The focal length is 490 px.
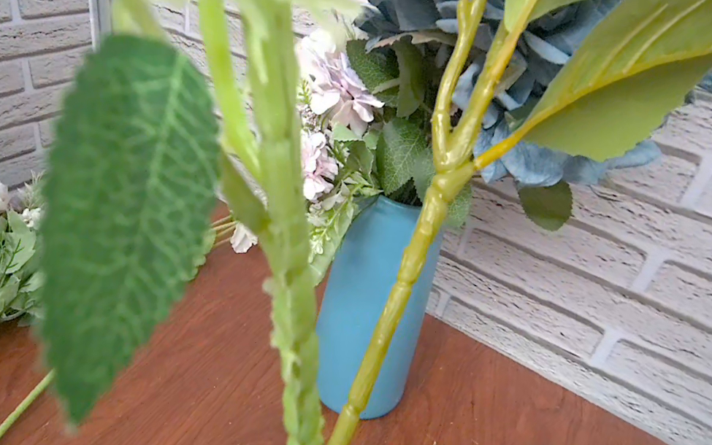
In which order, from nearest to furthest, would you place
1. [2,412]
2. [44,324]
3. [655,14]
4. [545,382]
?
1. [44,324]
2. [655,14]
3. [2,412]
4. [545,382]

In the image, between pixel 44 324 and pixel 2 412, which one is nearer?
pixel 44 324

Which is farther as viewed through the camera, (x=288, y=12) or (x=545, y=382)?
(x=545, y=382)

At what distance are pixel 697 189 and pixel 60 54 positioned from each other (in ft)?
2.652

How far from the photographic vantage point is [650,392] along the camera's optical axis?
1.809ft

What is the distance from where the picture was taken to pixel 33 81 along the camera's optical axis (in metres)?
0.680

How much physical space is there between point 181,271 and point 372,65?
259 millimetres

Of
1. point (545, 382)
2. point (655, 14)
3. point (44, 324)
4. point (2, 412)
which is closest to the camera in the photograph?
point (44, 324)

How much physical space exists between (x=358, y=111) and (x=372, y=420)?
0.956 ft

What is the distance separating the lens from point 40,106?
2.309ft

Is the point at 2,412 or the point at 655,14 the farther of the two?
the point at 2,412

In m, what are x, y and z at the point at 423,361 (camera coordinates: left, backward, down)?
(-0.069, -0.548, 0.143)

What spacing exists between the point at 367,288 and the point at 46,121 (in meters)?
0.620

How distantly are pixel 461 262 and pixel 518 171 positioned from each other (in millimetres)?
365

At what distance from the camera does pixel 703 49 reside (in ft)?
0.513

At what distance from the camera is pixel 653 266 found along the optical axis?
1.677 feet

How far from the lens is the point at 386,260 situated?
37.8 centimetres

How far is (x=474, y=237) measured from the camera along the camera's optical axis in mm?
589

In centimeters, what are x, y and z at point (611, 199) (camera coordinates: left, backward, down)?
(-24.4, -50.9, -2.1)

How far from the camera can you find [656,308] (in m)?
0.523

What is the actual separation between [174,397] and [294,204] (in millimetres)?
442

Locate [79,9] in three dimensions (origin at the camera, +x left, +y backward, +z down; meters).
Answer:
(0.419, -0.705, -0.301)

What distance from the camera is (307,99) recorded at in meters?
0.305
